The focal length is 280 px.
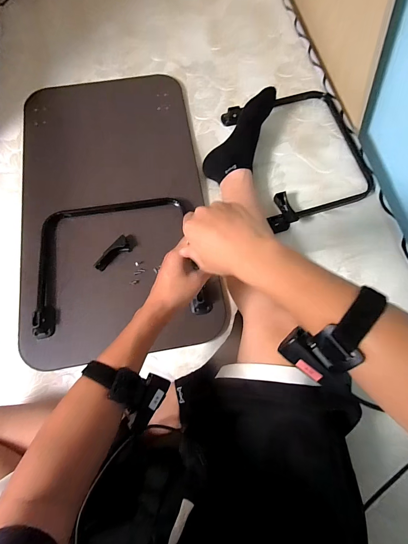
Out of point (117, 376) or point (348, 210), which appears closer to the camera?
point (117, 376)

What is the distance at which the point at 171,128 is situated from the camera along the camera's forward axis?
0.698 metres

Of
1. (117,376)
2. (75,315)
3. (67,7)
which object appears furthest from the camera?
(67,7)

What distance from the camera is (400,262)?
554 mm

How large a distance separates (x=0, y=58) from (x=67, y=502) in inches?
41.63

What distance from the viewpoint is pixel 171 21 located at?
33.07 inches

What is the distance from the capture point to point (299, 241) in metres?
0.591

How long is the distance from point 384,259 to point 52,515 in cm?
63.6

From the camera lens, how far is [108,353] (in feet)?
1.128

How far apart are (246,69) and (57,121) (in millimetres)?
497

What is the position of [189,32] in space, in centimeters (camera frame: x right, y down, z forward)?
(-4.3, -70.0, 82.6)

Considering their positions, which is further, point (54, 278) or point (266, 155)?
point (266, 155)

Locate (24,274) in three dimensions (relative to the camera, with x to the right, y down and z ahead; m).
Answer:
(-0.365, 0.006, 0.577)

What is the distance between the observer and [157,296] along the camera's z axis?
15.04 inches

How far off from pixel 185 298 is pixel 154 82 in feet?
2.155

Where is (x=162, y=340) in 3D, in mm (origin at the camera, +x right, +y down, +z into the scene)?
(-79, 131, 545)

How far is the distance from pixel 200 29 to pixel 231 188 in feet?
1.931

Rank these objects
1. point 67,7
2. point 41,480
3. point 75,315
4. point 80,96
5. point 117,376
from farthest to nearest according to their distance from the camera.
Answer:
point 67,7, point 80,96, point 75,315, point 117,376, point 41,480

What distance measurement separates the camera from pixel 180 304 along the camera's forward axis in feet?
1.257

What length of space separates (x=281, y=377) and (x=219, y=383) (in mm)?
109

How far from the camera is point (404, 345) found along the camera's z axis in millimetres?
211

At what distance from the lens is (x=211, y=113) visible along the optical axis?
71.4 cm
